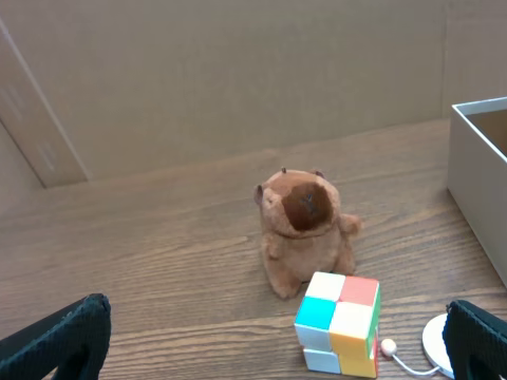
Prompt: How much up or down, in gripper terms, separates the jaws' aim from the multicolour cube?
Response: 10.3 centimeters down.

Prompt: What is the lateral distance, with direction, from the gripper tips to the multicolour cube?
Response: 4.0 centimeters to the right.

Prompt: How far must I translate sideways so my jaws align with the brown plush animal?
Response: 2.3 centimeters to the right.

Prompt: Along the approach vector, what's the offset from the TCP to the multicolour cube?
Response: 10.0 centimeters.

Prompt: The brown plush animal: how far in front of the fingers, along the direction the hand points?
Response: 16.6 centimeters.

